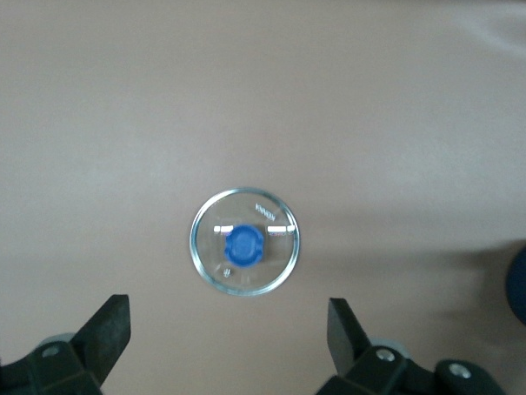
[INFO] claw tip to the blue knob at (x=244, y=240) distance: 12.4 inches
